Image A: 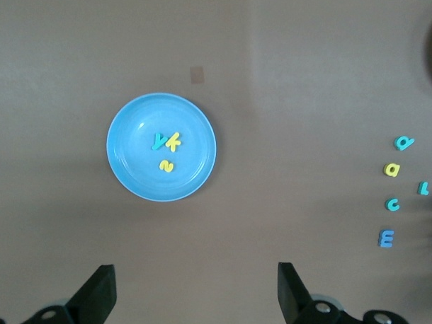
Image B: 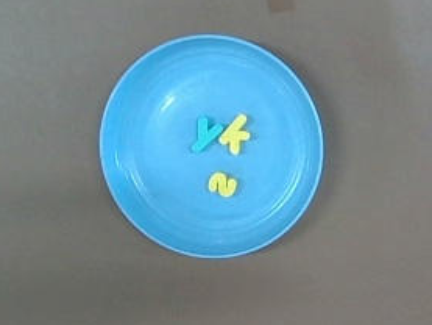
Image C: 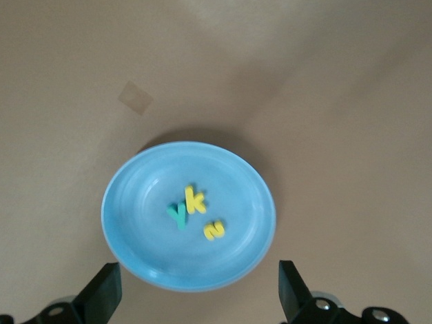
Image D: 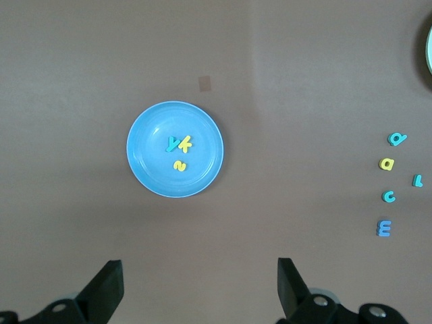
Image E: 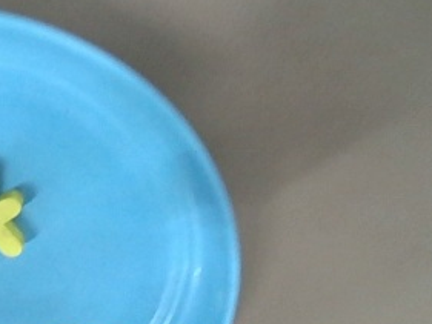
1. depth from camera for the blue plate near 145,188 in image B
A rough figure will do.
57cm
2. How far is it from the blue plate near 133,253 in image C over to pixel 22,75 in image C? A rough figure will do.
23cm
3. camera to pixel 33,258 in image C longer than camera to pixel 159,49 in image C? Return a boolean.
true
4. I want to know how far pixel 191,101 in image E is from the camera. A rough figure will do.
21cm
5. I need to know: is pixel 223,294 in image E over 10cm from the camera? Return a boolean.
true
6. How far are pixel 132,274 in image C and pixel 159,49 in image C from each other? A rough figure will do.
28cm
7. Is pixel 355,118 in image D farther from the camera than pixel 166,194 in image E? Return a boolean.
true
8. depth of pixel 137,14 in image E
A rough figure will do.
20cm
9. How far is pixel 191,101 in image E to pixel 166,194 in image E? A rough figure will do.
3cm
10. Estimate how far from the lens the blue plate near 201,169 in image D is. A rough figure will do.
55cm
